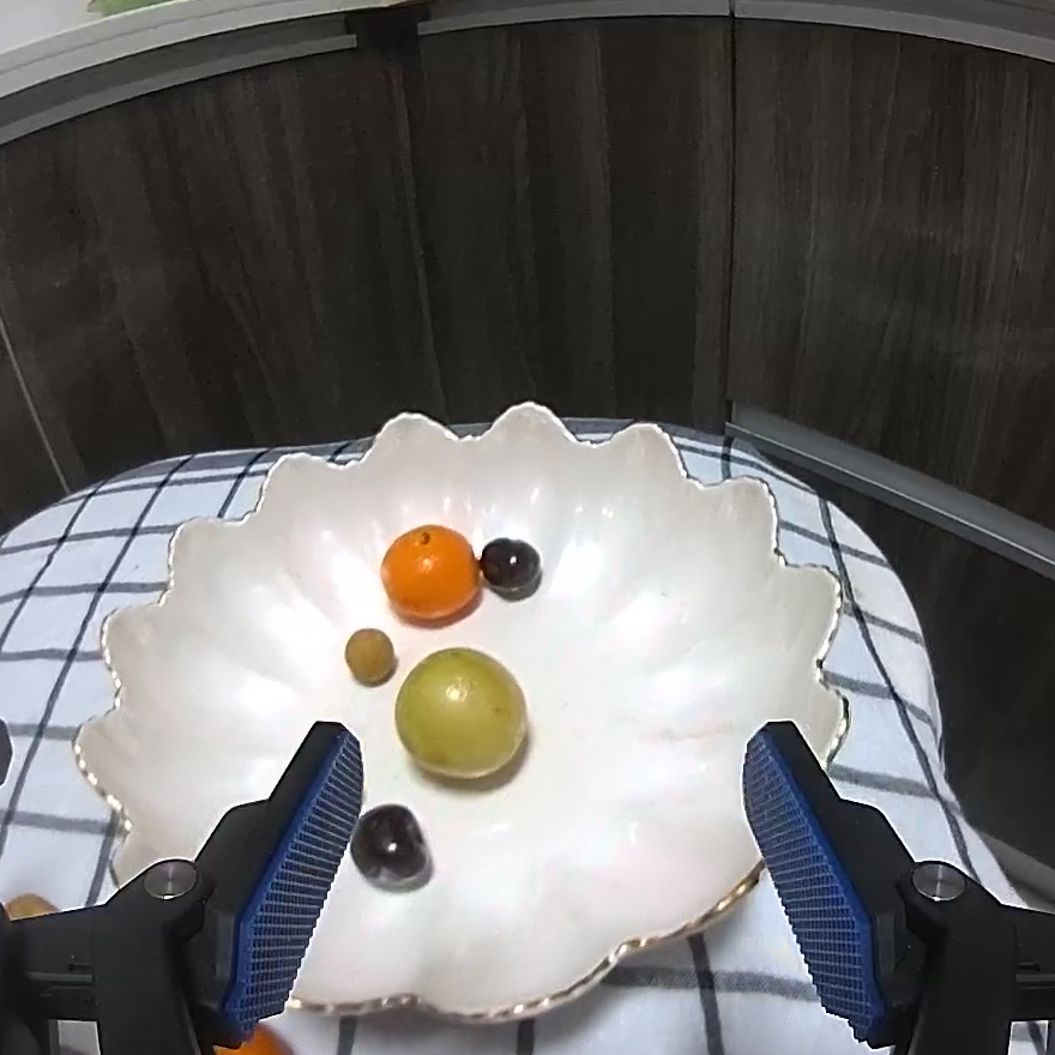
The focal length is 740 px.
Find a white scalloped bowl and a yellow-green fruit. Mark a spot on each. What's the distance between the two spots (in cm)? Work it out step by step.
White scalloped bowl: pixel (664, 635), depth ≈ 31.6 cm
Yellow-green fruit: pixel (458, 705), depth ≈ 25.0 cm
Difference in the image plane ≈ 8.3 cm
Depth difference = 31.6 - 25.0 = 6.6 cm
Total distance = sqrt(difference in the image plane^2 + depth difference^2) = sqrt(8.3^2 + 6.6^2) = 10.6 cm
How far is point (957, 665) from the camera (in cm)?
54.4
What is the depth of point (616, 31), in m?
0.465
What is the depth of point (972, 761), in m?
0.574
